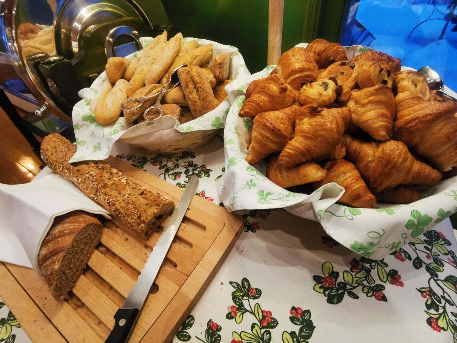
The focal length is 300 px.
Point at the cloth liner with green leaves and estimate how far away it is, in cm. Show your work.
Position in the image: (151, 130)
Edge pixels: (77, 141), (249, 74)
Size in the image = sqrt((249 - 77)**2 + (141 - 74)**2) = 185 px
Actual size ~ 34.0 cm
Distance from the camera = focal length * actual size / size in the image = 300 * 34.0 / 185 = 55.1 cm
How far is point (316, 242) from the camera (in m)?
0.435
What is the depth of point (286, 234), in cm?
44.8
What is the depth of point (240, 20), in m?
0.768
